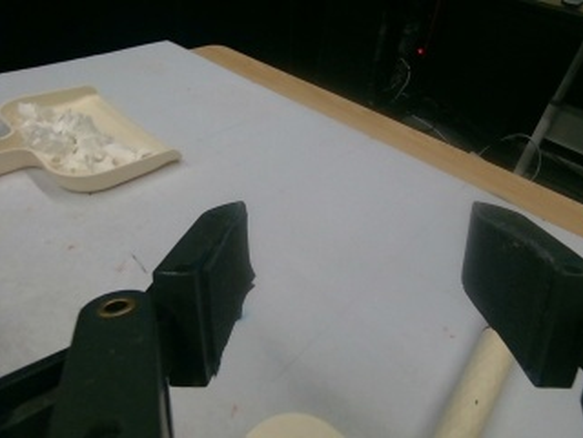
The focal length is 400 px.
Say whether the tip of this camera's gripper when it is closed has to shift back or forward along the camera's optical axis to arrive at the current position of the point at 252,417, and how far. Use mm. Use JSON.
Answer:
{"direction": "forward", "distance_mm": 102}

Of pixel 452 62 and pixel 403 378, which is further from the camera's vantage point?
pixel 452 62

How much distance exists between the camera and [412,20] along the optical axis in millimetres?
1748

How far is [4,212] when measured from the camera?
32.3cm

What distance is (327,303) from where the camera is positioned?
0.272 metres

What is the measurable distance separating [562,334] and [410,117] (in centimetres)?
201.6

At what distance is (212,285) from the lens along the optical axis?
0.243 ft

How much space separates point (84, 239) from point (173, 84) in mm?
285

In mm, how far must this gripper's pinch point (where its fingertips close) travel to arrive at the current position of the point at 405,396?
157

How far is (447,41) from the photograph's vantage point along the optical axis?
173.0 centimetres

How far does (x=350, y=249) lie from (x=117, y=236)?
0.179 metres

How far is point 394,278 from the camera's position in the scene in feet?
0.964

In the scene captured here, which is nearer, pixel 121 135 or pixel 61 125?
pixel 61 125

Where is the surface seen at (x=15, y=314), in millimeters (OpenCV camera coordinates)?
(-167, 58, 255)

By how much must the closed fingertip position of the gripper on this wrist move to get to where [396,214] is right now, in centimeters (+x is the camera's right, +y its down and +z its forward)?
(7.7, -1.1, 24.1)

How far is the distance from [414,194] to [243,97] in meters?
0.259

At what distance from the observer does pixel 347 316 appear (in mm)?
265

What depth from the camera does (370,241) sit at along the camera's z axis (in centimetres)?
32.2

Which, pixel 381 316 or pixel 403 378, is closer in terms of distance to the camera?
pixel 403 378

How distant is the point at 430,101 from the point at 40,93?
5.930 ft

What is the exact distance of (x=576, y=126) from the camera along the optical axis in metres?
1.367

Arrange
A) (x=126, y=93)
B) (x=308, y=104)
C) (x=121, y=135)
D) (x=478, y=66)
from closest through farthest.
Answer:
(x=121, y=135)
(x=126, y=93)
(x=308, y=104)
(x=478, y=66)

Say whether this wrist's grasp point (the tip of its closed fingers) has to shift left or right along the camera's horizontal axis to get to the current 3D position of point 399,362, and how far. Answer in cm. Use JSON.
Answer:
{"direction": "right", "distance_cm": 4.9}

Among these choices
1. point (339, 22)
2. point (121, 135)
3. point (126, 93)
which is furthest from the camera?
point (339, 22)

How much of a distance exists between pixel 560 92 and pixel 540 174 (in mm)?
379

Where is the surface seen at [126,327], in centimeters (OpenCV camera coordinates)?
(-2.6, 1.7, 6.5)

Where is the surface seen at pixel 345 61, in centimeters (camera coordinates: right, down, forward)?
(22.5, -65.3, 162.3)
